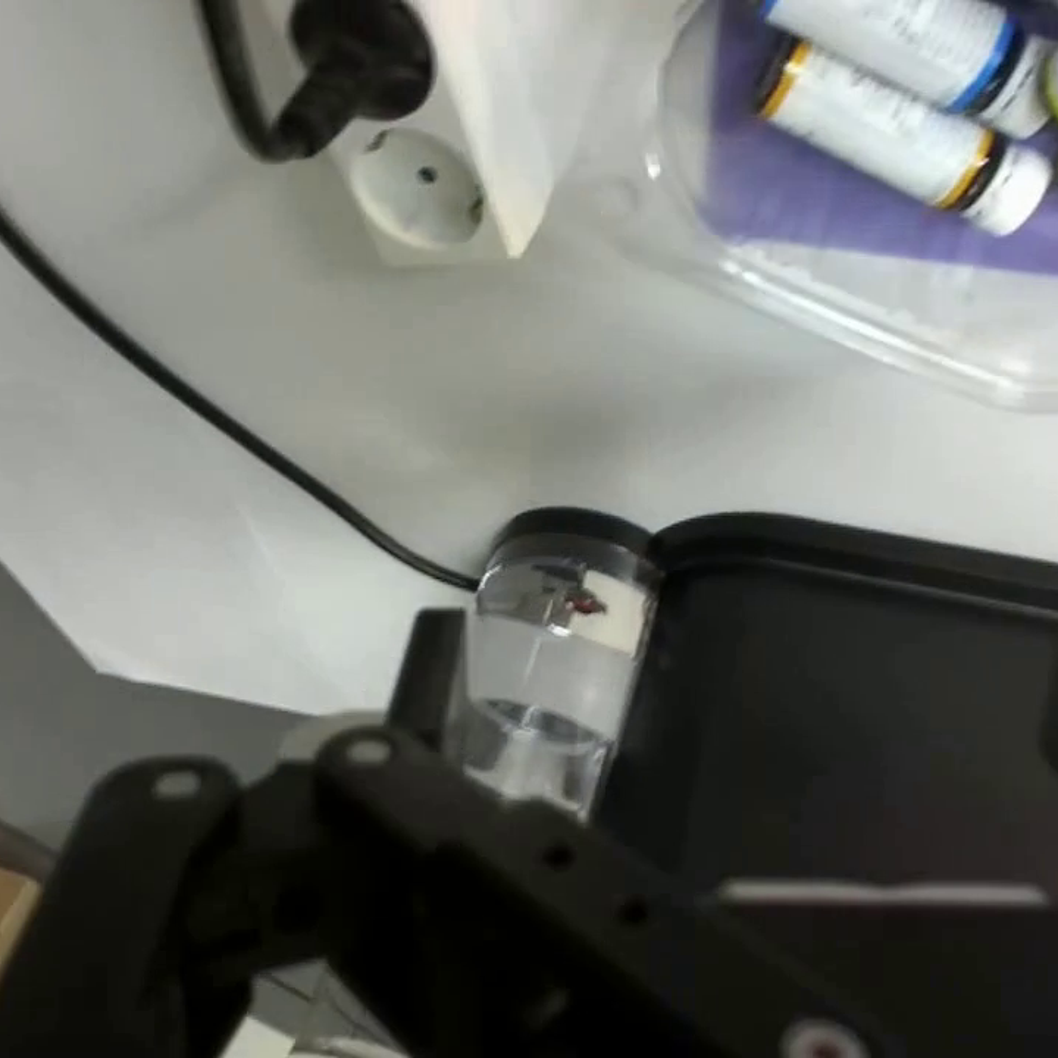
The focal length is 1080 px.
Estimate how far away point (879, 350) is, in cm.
36.2
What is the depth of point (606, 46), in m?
0.302
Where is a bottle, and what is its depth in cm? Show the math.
Location: (929, 152)
Edge pixels: (765, 74), (1036, 204)
Span in pixels = √((1036 − 765)² + (204 − 74)²) = 301 px
Physical span ≈ 7.7 cm
Distance from the camera = focal length × physical span / span in pixels = 1080 × 7.7 / 301 = 27.6 cm
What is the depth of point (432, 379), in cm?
44.0
